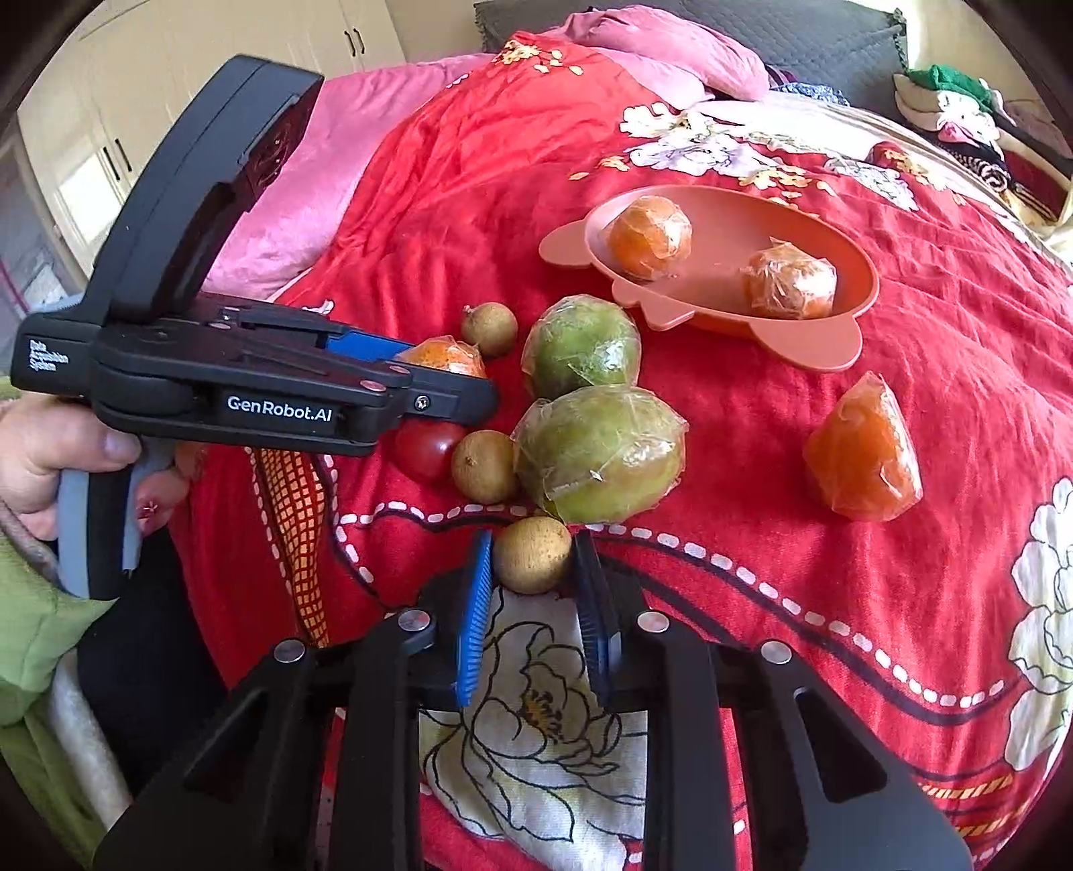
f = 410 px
Input: Which way should the red floral cover near (277, 521) be pushed to move it toward the nearest side edge of the photo, right or left?
A. right
B. left
Output: B
Input: Of right or left, which half of the picture lacks the part of the red floral cover near (277, 521)?
A. right
B. left
Output: A
